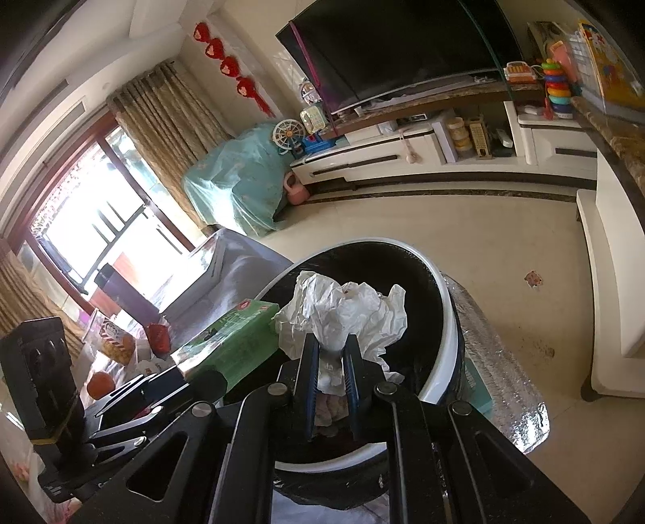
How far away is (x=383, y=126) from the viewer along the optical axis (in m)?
1.100

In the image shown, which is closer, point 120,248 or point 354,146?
point 354,146

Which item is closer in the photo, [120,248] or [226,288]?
[226,288]

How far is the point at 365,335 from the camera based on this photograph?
0.131 meters

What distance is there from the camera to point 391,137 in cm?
107.4

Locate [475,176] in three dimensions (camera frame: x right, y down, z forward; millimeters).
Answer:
(693, -466, 941)

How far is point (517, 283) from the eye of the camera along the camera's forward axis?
0.575 meters

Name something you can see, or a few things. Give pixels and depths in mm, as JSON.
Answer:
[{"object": "crumpled white paper", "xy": [342, 315], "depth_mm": 128}]

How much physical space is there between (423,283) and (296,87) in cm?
198.8

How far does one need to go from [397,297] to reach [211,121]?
2932mm

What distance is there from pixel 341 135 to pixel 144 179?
230.7 centimetres

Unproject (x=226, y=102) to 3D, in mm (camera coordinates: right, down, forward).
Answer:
(-1066, -1834, 1987)

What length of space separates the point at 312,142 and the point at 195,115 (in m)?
1.602

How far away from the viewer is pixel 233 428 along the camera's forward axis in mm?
65

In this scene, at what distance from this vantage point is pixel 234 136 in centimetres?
233.0

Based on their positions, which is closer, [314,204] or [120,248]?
[314,204]

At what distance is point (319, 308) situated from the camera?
5.12 inches

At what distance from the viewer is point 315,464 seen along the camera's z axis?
102 mm
